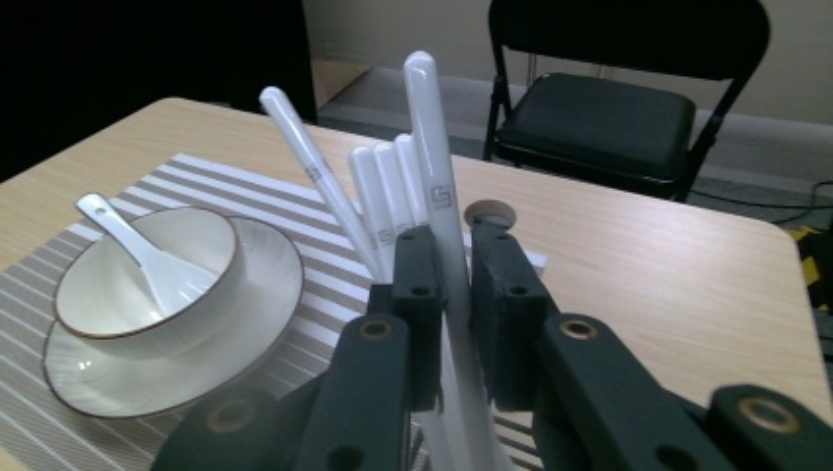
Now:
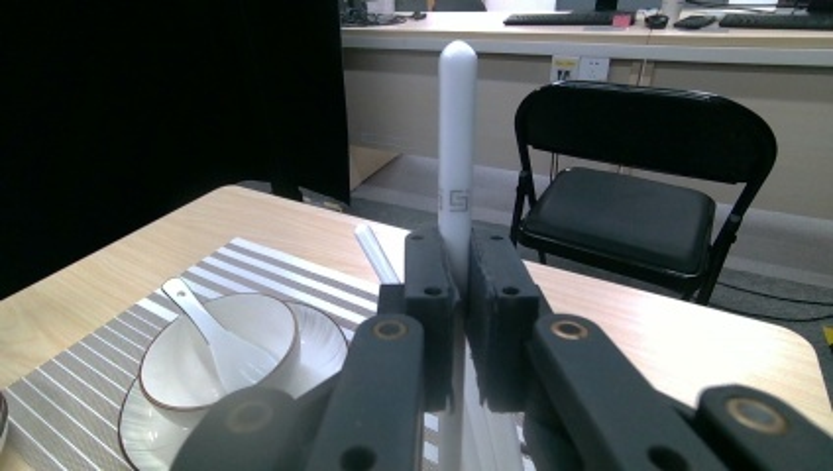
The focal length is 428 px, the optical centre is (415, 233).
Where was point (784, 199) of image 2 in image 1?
[763, 102]
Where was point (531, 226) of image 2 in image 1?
[506, 137]
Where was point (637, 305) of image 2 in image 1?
[617, 206]
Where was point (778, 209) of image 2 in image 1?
[756, 112]
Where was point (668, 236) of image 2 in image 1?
[647, 142]
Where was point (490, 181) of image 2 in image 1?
[465, 94]
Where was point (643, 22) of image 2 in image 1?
out of view
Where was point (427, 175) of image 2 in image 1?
[398, 91]
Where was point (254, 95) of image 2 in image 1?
[198, 0]
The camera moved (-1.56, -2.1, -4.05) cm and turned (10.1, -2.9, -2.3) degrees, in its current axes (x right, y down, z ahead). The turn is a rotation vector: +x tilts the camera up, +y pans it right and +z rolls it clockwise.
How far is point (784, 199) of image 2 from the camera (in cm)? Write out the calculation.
In image 1: (763, 102)
Lens distortion: small
Corrected for the turn = (763, 102) rotated by (-10.1, 2.9, 2.3) degrees = (791, 192)
Parallax in x = 791 − 784 = 7 px, too small to triangulate
Depth ≈ 128.6 cm
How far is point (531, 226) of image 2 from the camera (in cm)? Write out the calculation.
In image 1: (506, 137)
Lens distortion: small
Corrected for the turn = (506, 137) rotated by (-10.1, 2.9, 2.3) degrees = (529, 217)
Parallax in y = 217 − 226 = -9 px, too small to triangulate
Depth ≈ 100.0 cm
